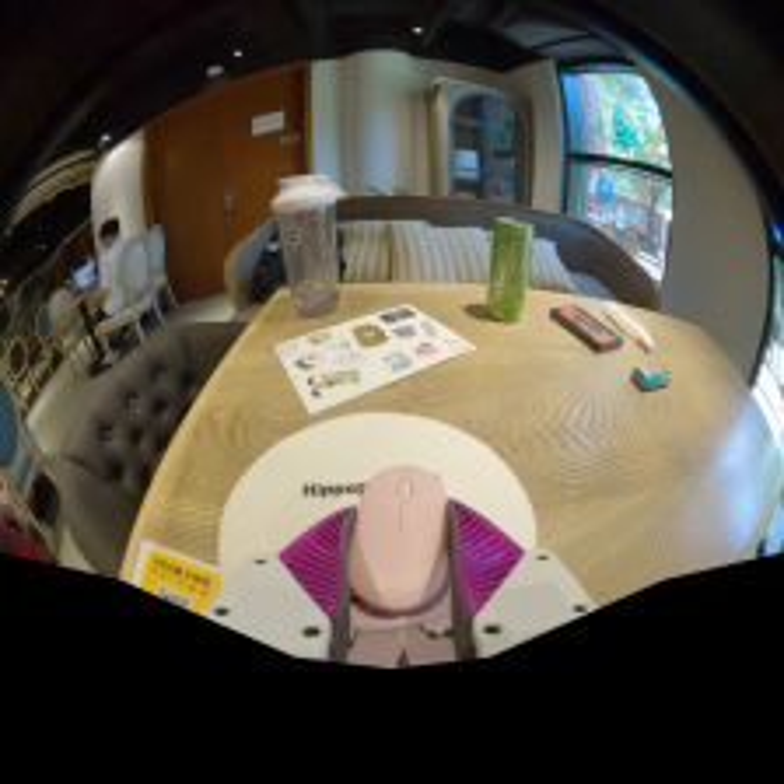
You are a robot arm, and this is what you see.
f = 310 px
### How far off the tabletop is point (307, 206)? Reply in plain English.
Its height is 17.0 centimetres.

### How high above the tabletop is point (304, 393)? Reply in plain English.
It's 0.0 centimetres up.

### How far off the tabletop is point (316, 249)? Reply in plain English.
Its height is 10.7 centimetres.

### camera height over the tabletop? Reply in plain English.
The camera is at 20.1 centimetres.

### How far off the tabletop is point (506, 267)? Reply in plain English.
Its height is 8.3 centimetres.

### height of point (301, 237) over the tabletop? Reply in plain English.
Its height is 12.8 centimetres.

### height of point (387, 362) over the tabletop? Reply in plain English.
It's 0.0 centimetres up.

